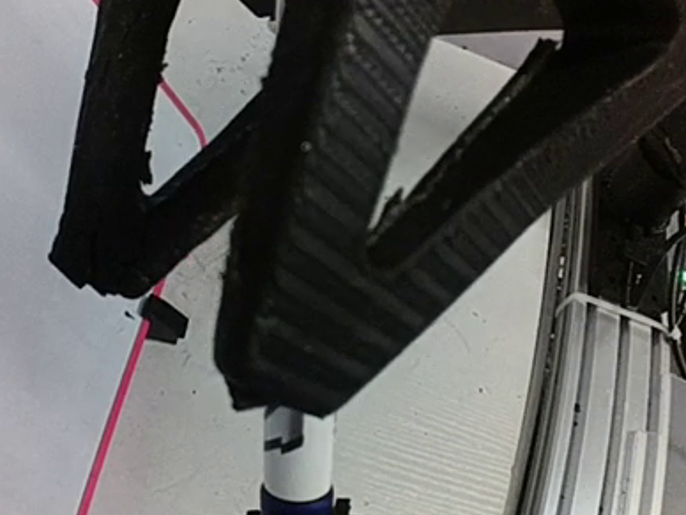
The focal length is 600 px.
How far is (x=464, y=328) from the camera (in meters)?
0.397

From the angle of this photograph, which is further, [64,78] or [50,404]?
[64,78]

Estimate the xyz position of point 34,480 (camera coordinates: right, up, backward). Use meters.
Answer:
(-0.140, -0.105, -0.240)

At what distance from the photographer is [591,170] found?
6.6 centimetres

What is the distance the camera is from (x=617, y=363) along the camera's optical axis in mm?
394

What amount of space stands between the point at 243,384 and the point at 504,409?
13.75 inches

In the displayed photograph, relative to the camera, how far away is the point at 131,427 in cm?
31.6

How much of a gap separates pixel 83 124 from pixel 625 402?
0.395 meters

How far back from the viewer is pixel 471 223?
5.9 cm

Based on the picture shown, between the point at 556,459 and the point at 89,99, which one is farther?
the point at 556,459

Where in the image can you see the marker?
(296,461)

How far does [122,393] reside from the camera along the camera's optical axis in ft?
0.985

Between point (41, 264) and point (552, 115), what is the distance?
0.855 ft

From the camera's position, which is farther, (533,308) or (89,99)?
(533,308)

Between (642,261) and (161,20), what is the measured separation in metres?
0.440

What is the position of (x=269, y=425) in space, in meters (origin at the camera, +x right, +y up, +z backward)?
(-0.010, -0.024, -0.082)

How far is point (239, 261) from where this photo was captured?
1.90 inches

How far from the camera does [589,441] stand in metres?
0.356
